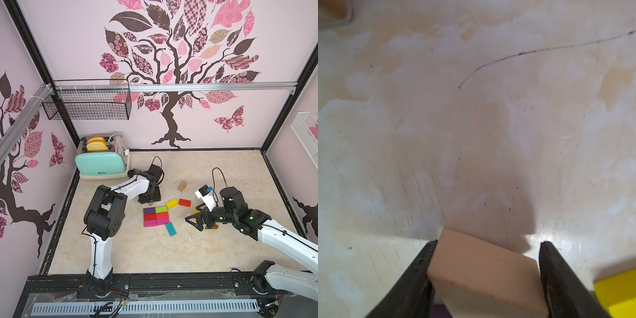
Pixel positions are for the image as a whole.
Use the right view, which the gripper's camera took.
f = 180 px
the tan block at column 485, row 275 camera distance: 76 mm.
